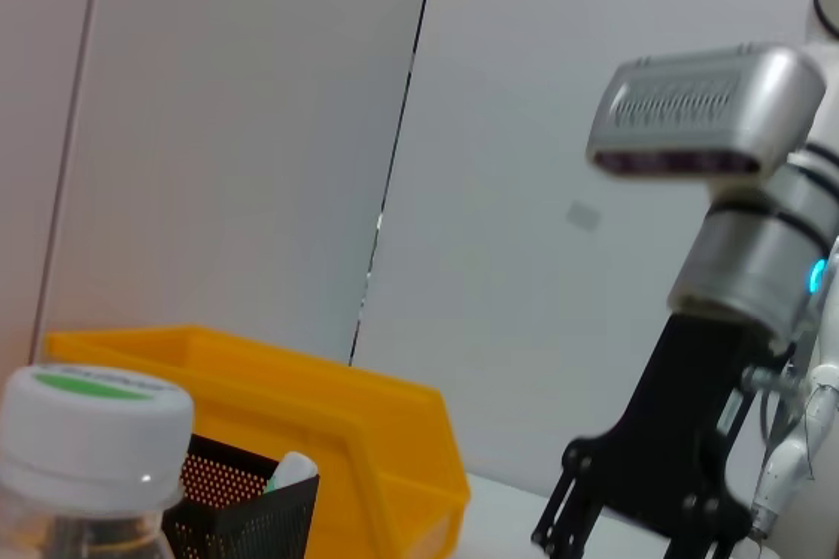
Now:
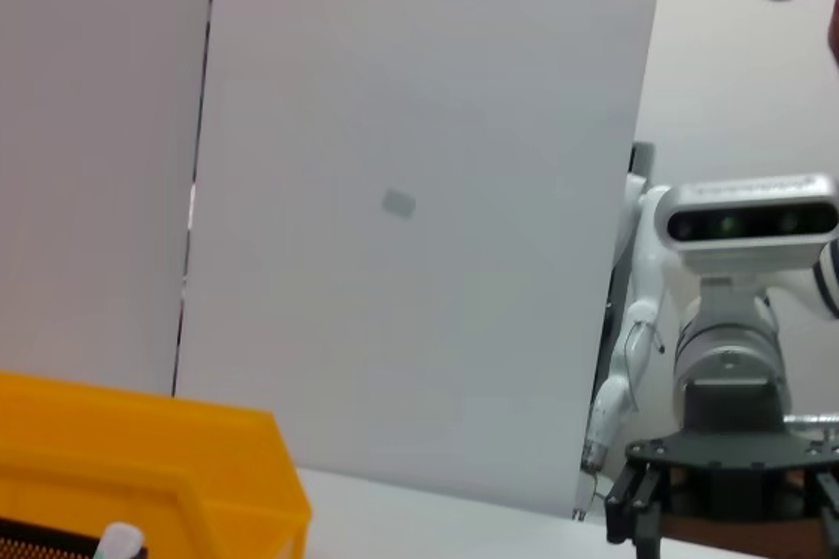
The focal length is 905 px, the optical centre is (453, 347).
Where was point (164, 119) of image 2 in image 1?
[369, 122]
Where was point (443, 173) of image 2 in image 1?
[632, 189]
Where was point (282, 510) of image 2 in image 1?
[442, 488]
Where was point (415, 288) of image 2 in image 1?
[591, 302]
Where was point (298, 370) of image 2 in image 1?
[467, 374]
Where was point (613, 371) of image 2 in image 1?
[790, 435]
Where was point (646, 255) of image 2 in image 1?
[837, 316]
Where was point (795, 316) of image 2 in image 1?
out of view
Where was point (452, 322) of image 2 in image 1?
[626, 340]
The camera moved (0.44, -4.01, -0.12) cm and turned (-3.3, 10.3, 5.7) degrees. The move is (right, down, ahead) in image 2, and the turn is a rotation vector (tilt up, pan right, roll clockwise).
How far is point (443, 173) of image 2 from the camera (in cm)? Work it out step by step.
Match in image 1: (632, 189)
Lens distortion: small
Corrected for the turn = (632, 189) rotated by (3.3, -10.3, -5.7) degrees = (449, 129)
Disparity in y = 129 - 173 = -44 px
Pixels from centre = 129 - 347 = -218 px
Depth = (focal length * move down - pixels from centre * move ahead) / disparity = (905 * (-4.01) - (-218) * (-0.12)) / (-44) = (-3629.05 - 26.16) / (-44) = -3655.21 / (-44) = 83.1 cm
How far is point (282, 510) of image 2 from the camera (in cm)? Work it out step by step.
Match in image 1: (442, 488)
Lens distortion: small
Corrected for the turn = (442, 488) rotated by (3.3, -10.3, -5.7) degrees = (290, 445)
Disparity in y = 445 - 510 = -65 px
Pixels from centre = 445 - 347 = 98 px
Depth = (focal length * move down - pixels from centre * move ahead) / disparity = (905 * (-4.01) - 98 * (-0.12)) / (-65) = (-3629.05 - (-11.76)) / (-65) = -3617.29 / (-65) = 55.7 cm
